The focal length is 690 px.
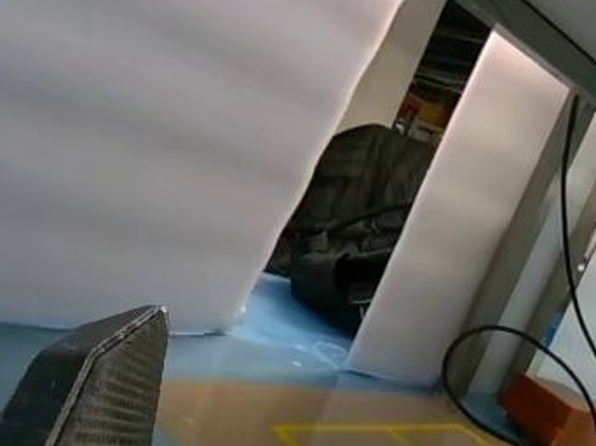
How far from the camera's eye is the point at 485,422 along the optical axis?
2.701ft

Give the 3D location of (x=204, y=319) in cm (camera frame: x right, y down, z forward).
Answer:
(-10.0, 10.4, 73.3)

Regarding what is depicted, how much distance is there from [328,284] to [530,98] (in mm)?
352

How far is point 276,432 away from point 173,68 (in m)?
0.32

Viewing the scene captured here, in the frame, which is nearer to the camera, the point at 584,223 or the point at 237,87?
the point at 237,87

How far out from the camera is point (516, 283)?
857mm

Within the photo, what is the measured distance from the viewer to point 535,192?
84.4 centimetres

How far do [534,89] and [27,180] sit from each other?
56.7cm

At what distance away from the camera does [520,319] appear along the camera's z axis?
0.90 meters

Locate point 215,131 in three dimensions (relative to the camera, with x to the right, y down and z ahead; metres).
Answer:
(-0.075, -0.083, 0.624)

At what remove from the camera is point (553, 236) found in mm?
871

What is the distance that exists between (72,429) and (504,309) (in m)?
0.85

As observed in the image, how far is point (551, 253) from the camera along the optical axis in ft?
2.90

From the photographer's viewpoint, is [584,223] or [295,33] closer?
[295,33]

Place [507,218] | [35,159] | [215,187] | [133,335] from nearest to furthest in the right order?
[133,335], [35,159], [215,187], [507,218]

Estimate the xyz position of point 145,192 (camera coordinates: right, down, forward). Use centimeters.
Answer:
(-13.5, -2.7, 61.0)

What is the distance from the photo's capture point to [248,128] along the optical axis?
25.41 inches

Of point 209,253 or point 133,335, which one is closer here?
point 133,335

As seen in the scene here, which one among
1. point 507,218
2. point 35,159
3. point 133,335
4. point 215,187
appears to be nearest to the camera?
point 133,335

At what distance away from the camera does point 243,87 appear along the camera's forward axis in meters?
0.62

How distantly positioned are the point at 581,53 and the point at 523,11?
0.402 feet

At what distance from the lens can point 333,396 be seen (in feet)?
2.35

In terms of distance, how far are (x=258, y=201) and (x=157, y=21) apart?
8.53 inches
